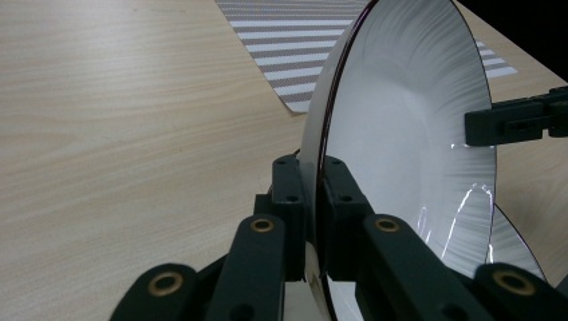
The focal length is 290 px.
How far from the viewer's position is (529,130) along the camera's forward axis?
0.606 feet

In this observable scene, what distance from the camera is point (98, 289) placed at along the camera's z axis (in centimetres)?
14.8

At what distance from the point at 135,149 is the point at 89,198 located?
44 mm

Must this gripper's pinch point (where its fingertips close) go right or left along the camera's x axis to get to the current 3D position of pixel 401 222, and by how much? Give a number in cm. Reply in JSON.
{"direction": "right", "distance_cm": 2.0}

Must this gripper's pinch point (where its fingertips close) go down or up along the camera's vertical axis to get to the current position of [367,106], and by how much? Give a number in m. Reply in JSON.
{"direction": "up", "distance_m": 0.038}

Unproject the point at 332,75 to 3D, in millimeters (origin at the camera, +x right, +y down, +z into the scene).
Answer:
(15, -27, 90)

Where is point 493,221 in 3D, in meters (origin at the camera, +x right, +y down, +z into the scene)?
(0.138, 0.040, 0.190)

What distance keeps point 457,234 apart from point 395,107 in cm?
9.8

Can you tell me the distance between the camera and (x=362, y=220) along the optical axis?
76 mm

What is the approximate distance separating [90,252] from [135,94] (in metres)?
0.126

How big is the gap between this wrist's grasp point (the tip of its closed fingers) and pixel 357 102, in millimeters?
61

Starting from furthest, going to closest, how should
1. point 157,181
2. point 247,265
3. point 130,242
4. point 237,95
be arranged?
point 237,95
point 157,181
point 130,242
point 247,265

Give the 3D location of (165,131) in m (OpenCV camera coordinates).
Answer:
(-0.089, -0.022, 0.217)

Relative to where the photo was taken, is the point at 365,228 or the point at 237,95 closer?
the point at 365,228

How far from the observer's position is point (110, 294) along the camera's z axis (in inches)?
5.84

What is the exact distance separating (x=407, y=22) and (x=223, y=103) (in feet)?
0.514

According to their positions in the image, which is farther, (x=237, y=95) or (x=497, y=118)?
(x=237, y=95)

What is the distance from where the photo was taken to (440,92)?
18.3 centimetres

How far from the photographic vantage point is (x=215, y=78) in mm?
266

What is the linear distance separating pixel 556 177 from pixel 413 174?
10.36 inches

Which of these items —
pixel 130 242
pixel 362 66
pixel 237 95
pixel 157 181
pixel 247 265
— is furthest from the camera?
pixel 237 95

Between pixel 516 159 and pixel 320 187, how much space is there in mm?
346

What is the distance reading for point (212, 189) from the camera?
0.656ft

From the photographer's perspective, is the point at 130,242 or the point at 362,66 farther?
the point at 130,242

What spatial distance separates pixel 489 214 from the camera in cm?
19.0

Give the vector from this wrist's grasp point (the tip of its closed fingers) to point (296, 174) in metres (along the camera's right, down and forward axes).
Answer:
(-0.005, -0.003, -0.018)

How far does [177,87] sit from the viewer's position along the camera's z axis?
24.7 centimetres
